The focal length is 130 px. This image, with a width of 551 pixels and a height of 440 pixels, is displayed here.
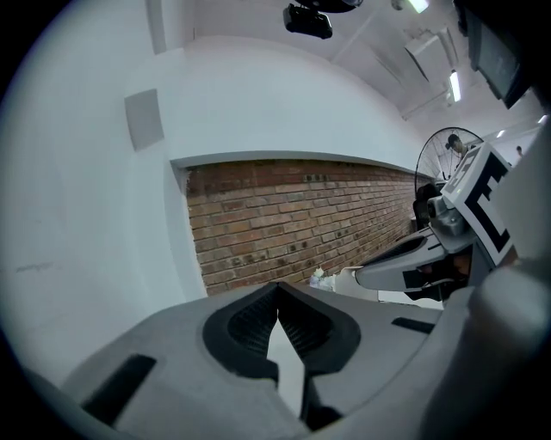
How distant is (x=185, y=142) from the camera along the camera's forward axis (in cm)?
45.3

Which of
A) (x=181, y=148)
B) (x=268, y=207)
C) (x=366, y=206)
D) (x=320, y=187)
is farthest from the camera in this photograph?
(x=366, y=206)

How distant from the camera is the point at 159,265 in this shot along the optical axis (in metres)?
0.354

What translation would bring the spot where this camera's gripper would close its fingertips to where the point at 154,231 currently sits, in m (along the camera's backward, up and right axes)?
(-0.249, 0.012, -0.435)

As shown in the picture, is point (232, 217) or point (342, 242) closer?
point (232, 217)

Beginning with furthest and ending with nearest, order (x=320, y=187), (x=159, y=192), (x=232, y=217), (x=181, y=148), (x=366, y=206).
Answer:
(x=366, y=206), (x=320, y=187), (x=232, y=217), (x=181, y=148), (x=159, y=192)

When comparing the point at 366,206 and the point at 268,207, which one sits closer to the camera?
the point at 268,207

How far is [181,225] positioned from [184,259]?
0.489ft

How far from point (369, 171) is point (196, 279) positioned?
1.575 m

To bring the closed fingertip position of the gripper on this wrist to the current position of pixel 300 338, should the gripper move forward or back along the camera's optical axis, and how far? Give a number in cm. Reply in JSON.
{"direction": "back", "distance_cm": 3.9}

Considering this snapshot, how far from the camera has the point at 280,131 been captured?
60.6 cm

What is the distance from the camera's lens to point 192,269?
51.3 cm

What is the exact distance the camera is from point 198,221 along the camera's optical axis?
594 millimetres

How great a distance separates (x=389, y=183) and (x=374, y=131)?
0.601 meters

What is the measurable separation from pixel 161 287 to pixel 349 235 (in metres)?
1.102

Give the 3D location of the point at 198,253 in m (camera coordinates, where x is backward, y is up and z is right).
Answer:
(-0.579, -0.170, -0.383)

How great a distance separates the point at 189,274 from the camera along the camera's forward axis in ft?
1.544

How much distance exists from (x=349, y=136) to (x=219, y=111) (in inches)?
34.84

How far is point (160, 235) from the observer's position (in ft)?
1.204

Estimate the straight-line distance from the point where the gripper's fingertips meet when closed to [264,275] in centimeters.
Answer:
61.8

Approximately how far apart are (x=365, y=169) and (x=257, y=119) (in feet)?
3.417

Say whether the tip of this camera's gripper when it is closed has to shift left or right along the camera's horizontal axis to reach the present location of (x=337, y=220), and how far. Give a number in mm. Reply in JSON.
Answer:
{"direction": "right", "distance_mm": 430}

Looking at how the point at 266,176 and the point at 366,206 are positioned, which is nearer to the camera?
the point at 266,176

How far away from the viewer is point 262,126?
57.4 centimetres

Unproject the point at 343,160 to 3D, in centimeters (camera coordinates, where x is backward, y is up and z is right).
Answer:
(-84.7, 44.3, 50.6)

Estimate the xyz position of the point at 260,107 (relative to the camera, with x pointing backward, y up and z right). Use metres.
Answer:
(-0.578, 0.616, -0.083)

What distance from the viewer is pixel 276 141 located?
0.595 meters
